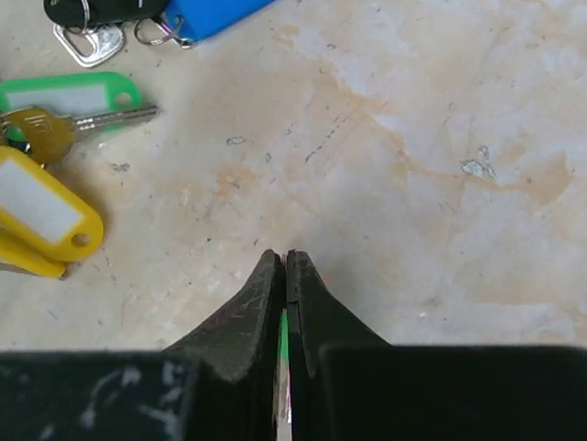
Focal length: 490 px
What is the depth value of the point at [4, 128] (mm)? 154 millimetres, roughly.
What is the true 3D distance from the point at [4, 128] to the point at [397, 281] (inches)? My estimate is 5.5 inches.
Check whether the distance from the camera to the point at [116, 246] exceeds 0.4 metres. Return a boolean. False
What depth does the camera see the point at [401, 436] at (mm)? Roughly 33 millimetres from the viewpoint.
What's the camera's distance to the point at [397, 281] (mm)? Roughly 172 millimetres from the viewpoint.
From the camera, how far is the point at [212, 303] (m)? The camera is 0.174 metres from the point at [212, 303].
